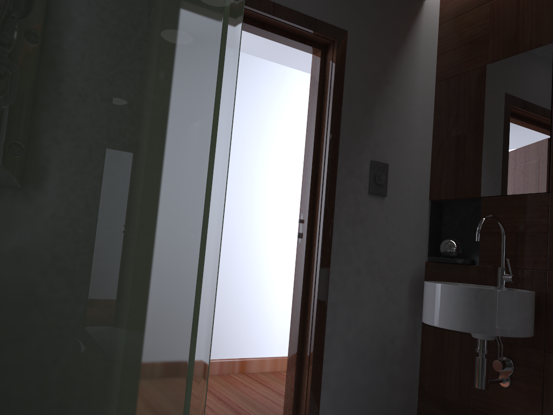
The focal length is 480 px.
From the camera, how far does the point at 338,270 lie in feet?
7.15

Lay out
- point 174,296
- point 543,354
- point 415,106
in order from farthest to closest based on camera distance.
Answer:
point 415,106, point 543,354, point 174,296

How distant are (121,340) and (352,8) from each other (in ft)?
6.30

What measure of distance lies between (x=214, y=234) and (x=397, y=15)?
1867 millimetres

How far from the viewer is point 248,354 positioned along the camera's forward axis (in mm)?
3687

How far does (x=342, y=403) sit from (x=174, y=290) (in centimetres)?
144

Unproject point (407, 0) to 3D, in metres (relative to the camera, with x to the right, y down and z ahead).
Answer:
(0.68, -1.07, 2.47)

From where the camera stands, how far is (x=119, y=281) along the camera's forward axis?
96 cm

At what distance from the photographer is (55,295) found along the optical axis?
905 millimetres

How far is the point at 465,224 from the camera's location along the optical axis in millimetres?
2420

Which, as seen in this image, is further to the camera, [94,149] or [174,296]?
[174,296]

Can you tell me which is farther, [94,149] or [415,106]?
[415,106]

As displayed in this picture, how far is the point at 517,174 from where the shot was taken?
2.08 metres

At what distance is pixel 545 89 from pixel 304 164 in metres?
1.08

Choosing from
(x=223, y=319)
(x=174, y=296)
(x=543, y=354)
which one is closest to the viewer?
(x=174, y=296)

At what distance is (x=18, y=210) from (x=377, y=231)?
1.72 metres

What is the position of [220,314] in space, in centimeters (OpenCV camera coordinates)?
(-42, 80, 358)

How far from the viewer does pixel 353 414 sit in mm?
2193

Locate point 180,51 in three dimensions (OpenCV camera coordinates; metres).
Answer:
(-0.21, -0.34, 1.05)

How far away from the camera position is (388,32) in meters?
2.40

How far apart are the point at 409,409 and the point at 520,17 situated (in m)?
1.92

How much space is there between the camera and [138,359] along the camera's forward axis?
0.98 meters

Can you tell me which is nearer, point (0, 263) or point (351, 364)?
point (0, 263)
